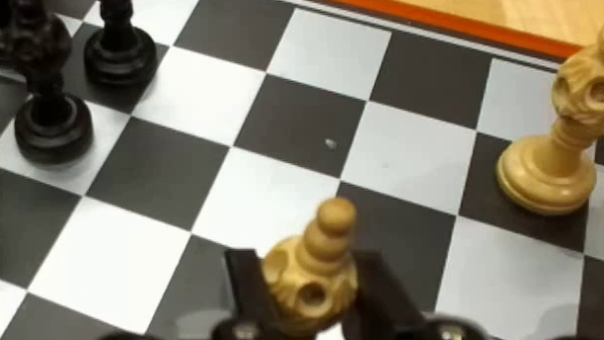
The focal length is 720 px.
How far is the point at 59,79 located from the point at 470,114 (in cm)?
14.9

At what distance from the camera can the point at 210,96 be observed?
0.274m

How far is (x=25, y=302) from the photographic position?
21.2cm

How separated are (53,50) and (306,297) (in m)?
0.114

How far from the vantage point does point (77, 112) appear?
0.805ft

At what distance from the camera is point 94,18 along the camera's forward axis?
0.963 feet

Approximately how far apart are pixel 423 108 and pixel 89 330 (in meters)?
0.147

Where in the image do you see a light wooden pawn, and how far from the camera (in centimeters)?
(311, 288), 15.7 centimeters

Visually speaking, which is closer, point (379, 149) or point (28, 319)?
point (28, 319)

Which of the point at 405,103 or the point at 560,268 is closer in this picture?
the point at 560,268

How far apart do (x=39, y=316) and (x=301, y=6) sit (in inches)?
6.72

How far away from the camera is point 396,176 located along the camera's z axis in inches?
10.21

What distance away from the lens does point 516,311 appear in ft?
0.760

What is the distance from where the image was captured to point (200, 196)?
0.802 feet

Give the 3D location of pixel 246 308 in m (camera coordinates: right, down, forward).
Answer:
(-0.011, 0.027, 0.138)

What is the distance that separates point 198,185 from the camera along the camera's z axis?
9.73 inches

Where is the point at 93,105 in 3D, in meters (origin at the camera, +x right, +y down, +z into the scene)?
(-0.078, -0.025, 0.264)

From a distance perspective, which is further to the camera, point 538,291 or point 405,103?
point 405,103

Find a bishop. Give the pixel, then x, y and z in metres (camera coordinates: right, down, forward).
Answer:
(576, 105), at (0.076, -0.018, 0.223)

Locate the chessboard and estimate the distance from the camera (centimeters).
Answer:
(157, 257), 22.8 centimeters
